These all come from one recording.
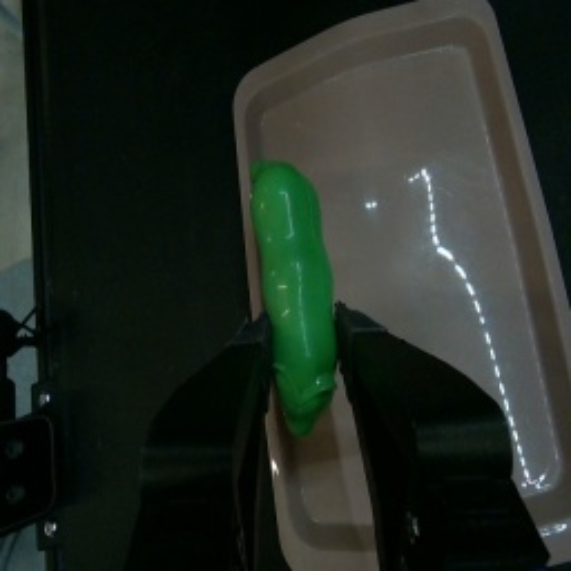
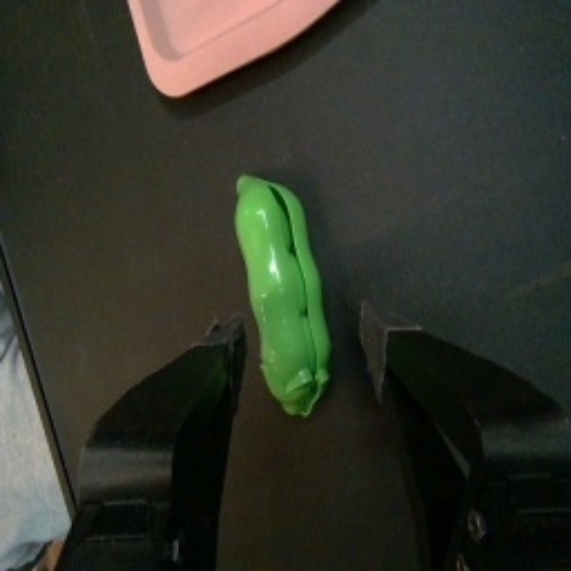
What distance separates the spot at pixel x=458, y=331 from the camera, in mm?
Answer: about 143 millimeters
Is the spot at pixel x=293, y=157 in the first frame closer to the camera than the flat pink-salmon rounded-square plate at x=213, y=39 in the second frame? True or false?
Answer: false
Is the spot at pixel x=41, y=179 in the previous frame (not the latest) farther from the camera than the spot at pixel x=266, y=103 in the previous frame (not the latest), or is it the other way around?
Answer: the spot at pixel x=41, y=179 in the previous frame (not the latest)
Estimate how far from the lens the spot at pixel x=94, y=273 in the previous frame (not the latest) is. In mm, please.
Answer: about 218 millimeters
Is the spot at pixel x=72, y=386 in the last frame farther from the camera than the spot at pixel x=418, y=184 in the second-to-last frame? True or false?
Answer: true
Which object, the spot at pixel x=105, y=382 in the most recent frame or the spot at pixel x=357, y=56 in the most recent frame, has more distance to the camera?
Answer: the spot at pixel x=105, y=382 in the most recent frame
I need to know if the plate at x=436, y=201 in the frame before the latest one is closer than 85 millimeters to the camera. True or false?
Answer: false
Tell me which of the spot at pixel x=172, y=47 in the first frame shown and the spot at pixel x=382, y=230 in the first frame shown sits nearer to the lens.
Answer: the spot at pixel x=382, y=230 in the first frame shown
